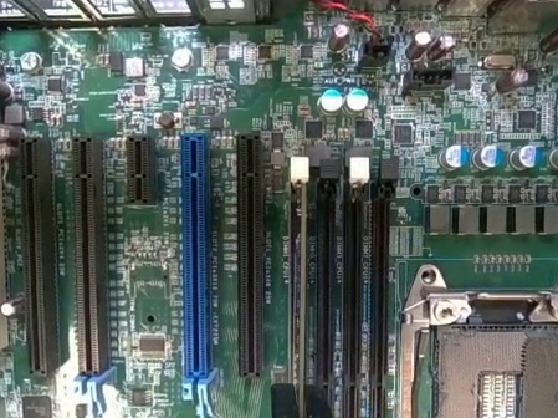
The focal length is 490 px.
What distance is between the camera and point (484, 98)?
0.19 metres

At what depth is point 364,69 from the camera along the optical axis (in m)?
0.19

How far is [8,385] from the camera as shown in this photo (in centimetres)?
18.7

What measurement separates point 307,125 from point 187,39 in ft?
0.18

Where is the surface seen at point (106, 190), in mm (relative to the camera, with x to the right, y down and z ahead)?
(-67, -7, 189)

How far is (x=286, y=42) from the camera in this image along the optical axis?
7.45 inches

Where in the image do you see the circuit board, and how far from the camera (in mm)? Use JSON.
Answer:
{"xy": [147, 274], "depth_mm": 188}

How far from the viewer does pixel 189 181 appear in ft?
0.59

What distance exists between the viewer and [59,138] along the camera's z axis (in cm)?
18.8

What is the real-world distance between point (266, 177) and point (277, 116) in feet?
0.08

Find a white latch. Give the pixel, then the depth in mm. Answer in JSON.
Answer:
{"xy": [297, 169], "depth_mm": 170}

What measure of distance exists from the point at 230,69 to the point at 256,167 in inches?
1.58

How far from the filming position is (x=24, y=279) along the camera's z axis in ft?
0.59

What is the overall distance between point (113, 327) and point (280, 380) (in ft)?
0.23

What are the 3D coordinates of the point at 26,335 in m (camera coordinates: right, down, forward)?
(-0.096, 0.048, 0.179)

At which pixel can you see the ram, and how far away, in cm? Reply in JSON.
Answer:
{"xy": [300, 294], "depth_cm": 18.3}

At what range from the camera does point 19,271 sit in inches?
7.39
